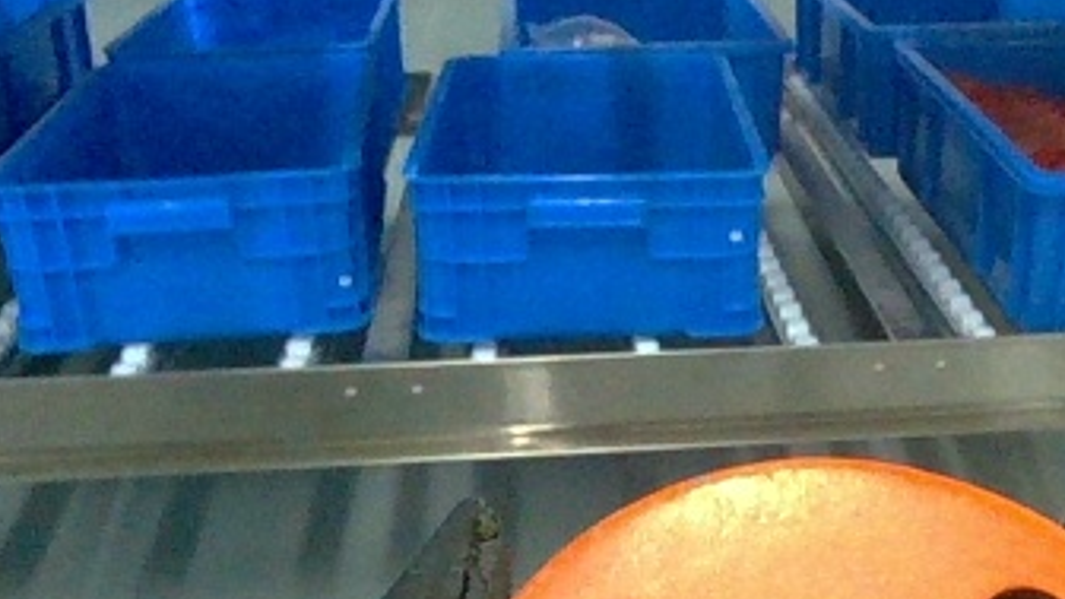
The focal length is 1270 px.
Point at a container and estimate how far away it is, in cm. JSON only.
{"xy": [632, 226], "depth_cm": 111.4}
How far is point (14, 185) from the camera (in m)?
1.135
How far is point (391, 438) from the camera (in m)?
1.113
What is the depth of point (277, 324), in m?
1.166
